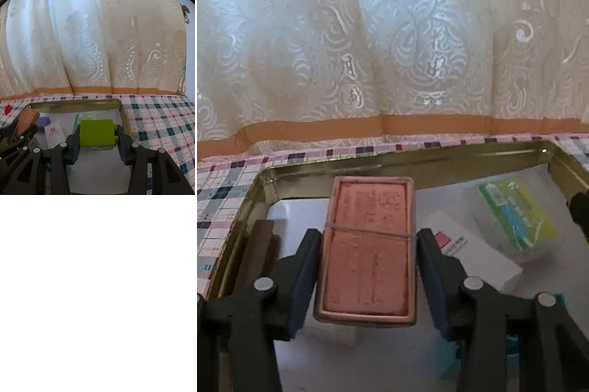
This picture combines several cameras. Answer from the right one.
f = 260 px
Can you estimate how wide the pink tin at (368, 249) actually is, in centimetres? Around 4.1 centimetres, I'd say.
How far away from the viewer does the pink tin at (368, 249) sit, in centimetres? The pink tin at (368, 249) sits about 10.8 centimetres away.
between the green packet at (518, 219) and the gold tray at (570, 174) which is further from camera The gold tray, it's more distant.
